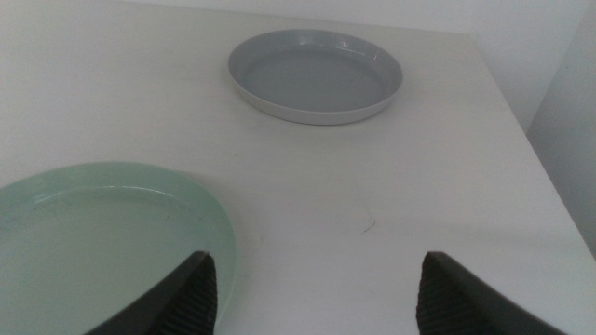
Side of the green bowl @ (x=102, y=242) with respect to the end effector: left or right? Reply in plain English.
Left, that's it.

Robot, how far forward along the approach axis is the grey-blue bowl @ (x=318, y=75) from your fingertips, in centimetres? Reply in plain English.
Roughly 38.7cm ahead of the tips.

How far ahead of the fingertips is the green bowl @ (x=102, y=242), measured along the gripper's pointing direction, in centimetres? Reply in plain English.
Something like 14.1cm.

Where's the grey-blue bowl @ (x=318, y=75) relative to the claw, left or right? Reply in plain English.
Easy: right.

